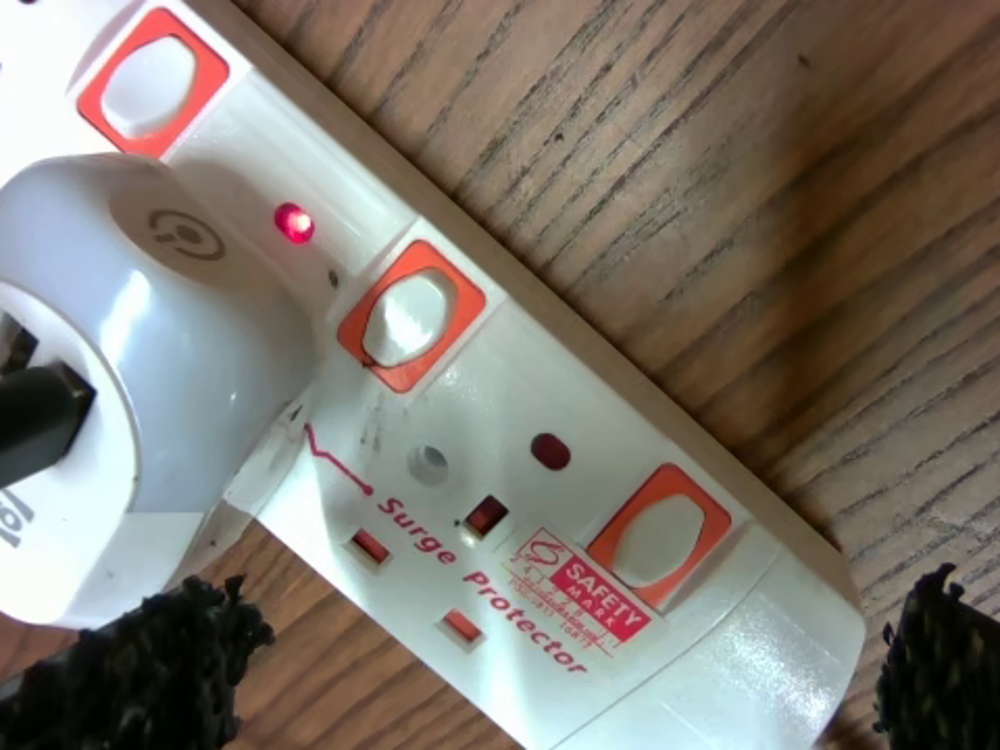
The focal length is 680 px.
1. For pointing straight at the charger adapter located at 119,376, is the needed shift up or down in the camera frame?
Up
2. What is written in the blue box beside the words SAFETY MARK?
There's no blue box; the label is red.
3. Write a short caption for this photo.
White power strip on a wooden surface
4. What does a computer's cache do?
It keeps frequently used data close at hand so it can be reached more quickly.
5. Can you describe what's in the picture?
A white multi-socket extension with orange-framed switches lies on wood grain, with a rounded grey and white plug in one socket and dark, rough gripper tips at the bottom corners.
6. Sideways and up-down adjustment to point the claw at the surge protector located at 598,469, in centimetres?
Right 0.5 centimeters, then up 1.0 centimeters
7. Quick check: fingertips to the surge protector located at 598,469, along the approach axis, how far, in centimetres?
2.3 centimeters
8. In this picture, the charger adapter located at 119,376 is left of the gripper or right?
Left
